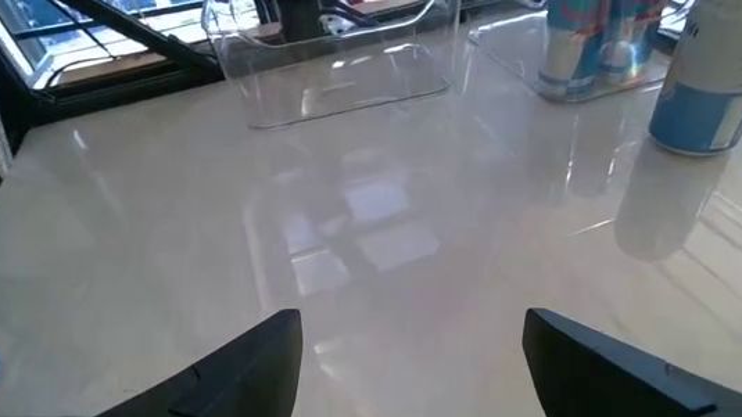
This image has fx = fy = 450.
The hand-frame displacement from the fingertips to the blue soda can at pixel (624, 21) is 0.216 m to the right, 0.108 m up and 0.360 m forward.
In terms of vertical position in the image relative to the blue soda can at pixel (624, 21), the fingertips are further down.
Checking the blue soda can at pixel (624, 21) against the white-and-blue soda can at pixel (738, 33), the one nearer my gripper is the white-and-blue soda can.
